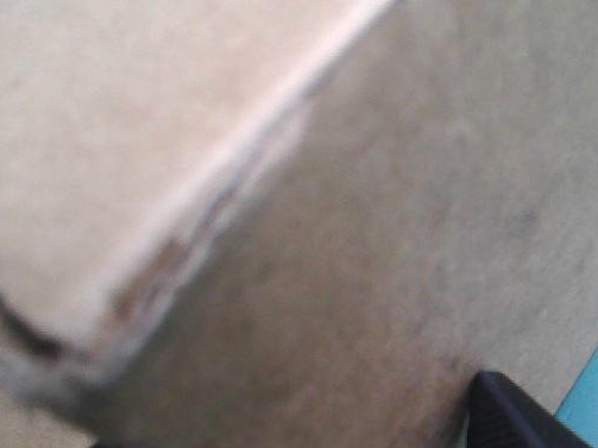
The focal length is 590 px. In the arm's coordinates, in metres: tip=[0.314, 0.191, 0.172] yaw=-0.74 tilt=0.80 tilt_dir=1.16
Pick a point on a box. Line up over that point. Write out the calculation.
Box: at (375, 238)
Going straight down, the gripper lands at: (344, 411)
Offset right in the picture ~ 0.022 m
Offset up in the picture ~ 0.012 m
Picture right, in the arm's axes = (cos(yaw), sin(yaw)) = (cos(-0.74), sin(-0.74)) = (0.738, -0.674)
Picture up, in the arm's axes = (-sin(yaw), cos(yaw)) = (0.674, 0.738)
Move = offset right * picture right + offset up * picture up = 0.022 * (0.738, -0.674) + 0.012 * (0.674, 0.738) = (0.024, -0.006) m
New position = tip + move = (0.314, 0.191) + (0.024, -0.006) = (0.338, 0.185) m
Length of the move = sqrt(0.024**2 + (-0.006)**2) = 0.025 m
Lined up to begin with (within 0.02 m)? 0.025 >= 0.02, so no
